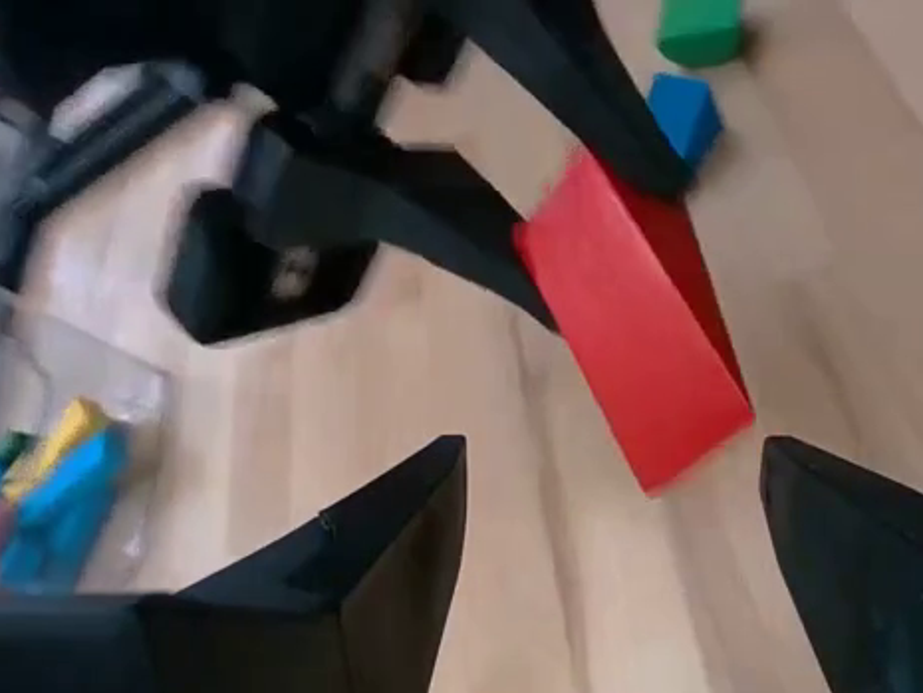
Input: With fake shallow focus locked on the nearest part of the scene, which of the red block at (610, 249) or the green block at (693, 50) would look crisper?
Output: the red block
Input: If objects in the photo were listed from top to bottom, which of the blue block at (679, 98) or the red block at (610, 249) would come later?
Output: the red block
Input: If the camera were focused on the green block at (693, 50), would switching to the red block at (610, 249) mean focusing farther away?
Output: no
